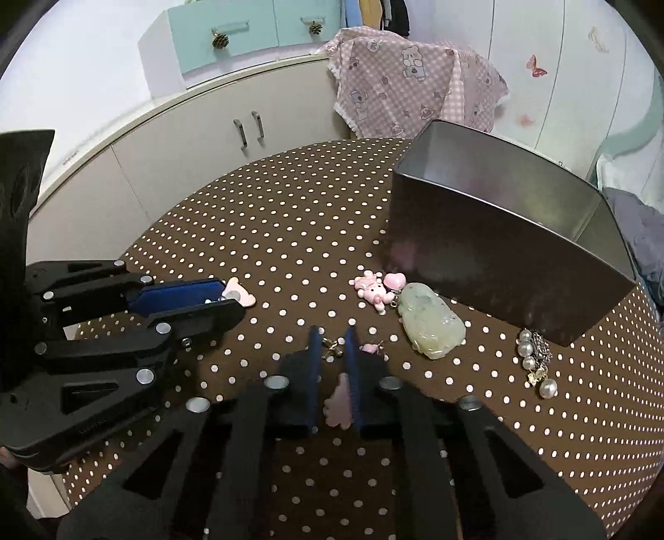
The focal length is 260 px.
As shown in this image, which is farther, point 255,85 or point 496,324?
point 255,85

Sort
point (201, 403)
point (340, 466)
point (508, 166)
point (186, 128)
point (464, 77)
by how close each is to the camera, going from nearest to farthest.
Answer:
point (201, 403) → point (340, 466) → point (508, 166) → point (186, 128) → point (464, 77)

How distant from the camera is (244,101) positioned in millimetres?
592

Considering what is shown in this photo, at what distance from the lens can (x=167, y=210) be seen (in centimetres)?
57.4

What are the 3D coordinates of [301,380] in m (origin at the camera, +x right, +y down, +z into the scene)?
(-0.010, 0.037, 0.082)

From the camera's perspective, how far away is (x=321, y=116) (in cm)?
85.6

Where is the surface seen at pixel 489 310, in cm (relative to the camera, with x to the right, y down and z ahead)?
(9.1, 2.2, 12.6)

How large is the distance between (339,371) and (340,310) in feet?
0.112

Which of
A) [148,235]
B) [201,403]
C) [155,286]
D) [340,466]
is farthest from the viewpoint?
[148,235]

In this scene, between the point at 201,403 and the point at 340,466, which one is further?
the point at 340,466

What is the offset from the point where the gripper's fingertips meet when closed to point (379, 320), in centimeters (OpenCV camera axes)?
(2.4, -1.0, 0.3)

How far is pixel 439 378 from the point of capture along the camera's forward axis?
0.110 meters

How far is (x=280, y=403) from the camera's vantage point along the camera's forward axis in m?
0.071

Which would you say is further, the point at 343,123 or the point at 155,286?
the point at 343,123

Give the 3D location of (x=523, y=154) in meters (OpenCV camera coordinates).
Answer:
(0.131, -0.079, 0.125)

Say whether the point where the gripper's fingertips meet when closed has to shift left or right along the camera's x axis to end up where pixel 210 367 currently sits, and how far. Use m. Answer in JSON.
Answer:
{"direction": "left", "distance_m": 0.065}

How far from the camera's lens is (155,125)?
0.430 meters

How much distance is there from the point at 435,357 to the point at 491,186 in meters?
0.133

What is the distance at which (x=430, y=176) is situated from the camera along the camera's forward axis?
0.578 feet

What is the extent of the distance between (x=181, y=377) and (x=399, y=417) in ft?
0.378

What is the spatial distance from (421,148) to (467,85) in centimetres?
84.7

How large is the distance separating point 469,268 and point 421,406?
0.253 ft

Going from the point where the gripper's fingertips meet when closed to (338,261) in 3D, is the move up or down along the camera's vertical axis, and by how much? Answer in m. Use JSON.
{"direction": "up", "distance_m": 0.042}

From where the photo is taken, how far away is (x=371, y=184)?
209 mm

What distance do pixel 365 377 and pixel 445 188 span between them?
0.256 feet

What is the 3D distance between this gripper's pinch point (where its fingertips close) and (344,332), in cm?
0.8

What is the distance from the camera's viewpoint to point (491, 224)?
90 millimetres
